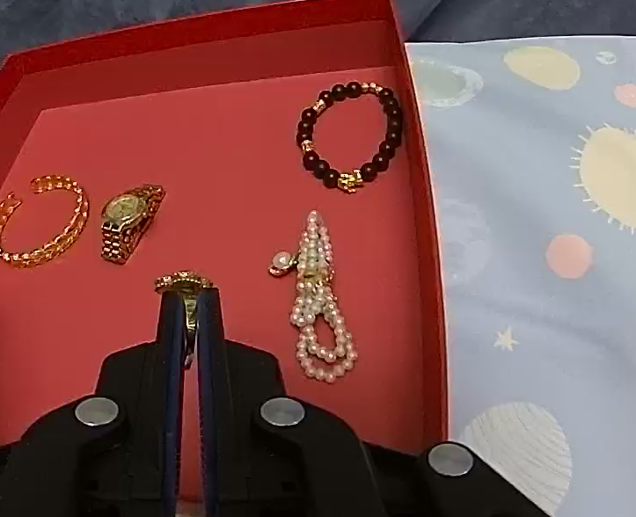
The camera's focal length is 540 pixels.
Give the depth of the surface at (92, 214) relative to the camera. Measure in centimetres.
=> 26.1cm
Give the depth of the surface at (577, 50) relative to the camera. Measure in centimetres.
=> 29.0cm
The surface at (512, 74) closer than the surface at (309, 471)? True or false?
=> False
